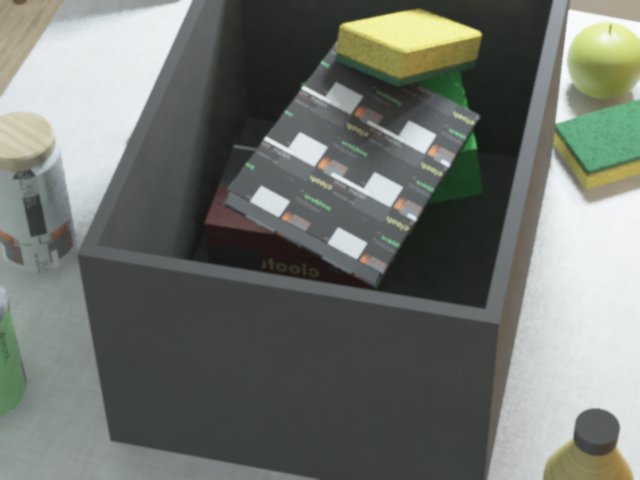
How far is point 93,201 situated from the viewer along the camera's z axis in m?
1.528

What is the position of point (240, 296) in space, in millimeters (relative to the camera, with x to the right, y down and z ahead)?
(-56, 40, 1174)

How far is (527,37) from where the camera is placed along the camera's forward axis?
1.449 metres

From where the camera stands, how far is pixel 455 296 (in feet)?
4.719

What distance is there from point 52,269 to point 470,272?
1.193ft

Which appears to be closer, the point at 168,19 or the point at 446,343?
the point at 446,343

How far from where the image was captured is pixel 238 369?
1.235m

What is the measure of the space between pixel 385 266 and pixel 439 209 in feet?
0.898

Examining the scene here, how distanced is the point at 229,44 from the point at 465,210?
0.846 feet

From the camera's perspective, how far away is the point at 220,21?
143.5cm

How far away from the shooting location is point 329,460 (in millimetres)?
1292

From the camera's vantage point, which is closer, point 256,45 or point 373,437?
point 373,437

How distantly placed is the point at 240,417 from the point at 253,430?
0.055 ft

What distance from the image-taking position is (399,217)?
1279mm

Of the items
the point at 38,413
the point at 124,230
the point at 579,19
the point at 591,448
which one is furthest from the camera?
the point at 579,19

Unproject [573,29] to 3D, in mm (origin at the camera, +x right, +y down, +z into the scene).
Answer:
(254, -211, 1684)

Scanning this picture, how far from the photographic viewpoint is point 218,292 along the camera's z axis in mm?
1177

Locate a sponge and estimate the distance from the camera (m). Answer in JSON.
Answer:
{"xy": [407, 47], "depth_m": 1.321}
